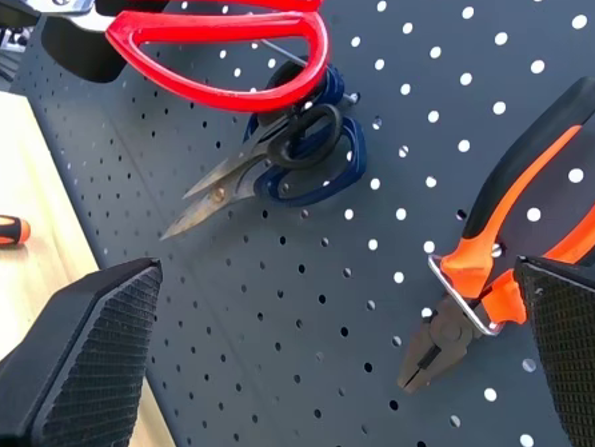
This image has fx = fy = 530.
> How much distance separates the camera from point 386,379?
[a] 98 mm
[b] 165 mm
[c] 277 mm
c
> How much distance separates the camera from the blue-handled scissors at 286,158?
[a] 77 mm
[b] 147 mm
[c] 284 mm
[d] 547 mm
c
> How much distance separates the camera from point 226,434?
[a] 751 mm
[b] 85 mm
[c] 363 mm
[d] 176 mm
c
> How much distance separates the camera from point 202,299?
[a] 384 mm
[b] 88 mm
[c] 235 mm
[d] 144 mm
a
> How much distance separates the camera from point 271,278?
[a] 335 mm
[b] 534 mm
a
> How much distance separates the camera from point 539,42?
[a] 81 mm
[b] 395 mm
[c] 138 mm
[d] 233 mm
d
